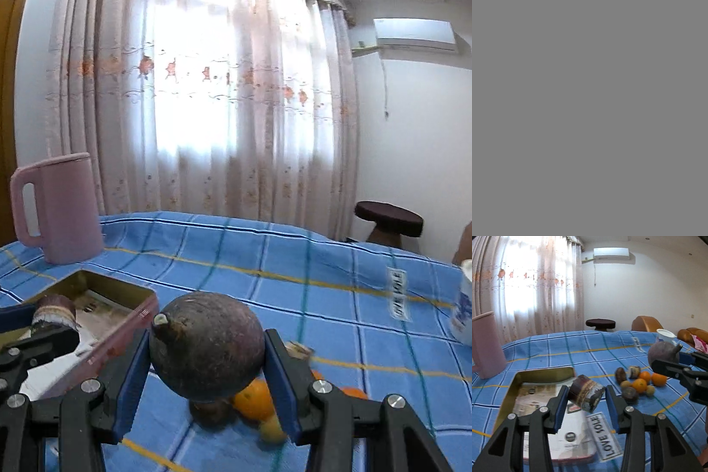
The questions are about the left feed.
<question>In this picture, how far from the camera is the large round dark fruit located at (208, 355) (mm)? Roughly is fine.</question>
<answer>91 millimeters</answer>
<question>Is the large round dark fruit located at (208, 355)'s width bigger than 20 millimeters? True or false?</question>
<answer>True</answer>
